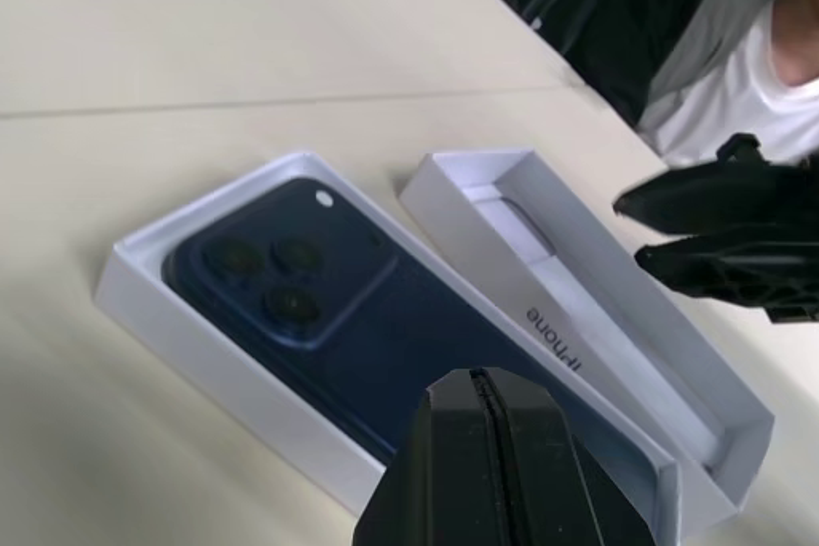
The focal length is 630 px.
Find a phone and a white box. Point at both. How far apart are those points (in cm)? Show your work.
Phone: pixel (296, 275), depth ≈ 17.5 cm
White box: pixel (526, 216), depth ≈ 34.1 cm
Difference in the image plane ≈ 10.4 cm
Depth difference = 34.1 − 17.5 = 16.6 cm
Total distance = √(difference in the image plane² + depth difference²) = √(10.4² + 16.6²) = 19.6 cm
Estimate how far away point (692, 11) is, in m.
0.868
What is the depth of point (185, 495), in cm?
14.0
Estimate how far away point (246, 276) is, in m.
0.164
